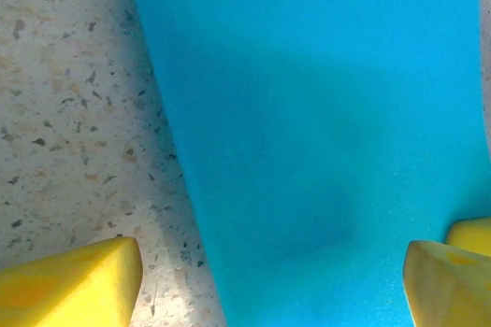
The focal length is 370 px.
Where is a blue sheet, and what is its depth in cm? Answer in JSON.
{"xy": [310, 28], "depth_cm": 9.8}
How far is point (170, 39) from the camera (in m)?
0.09
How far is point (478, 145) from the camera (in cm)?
10.8
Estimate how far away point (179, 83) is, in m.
0.10
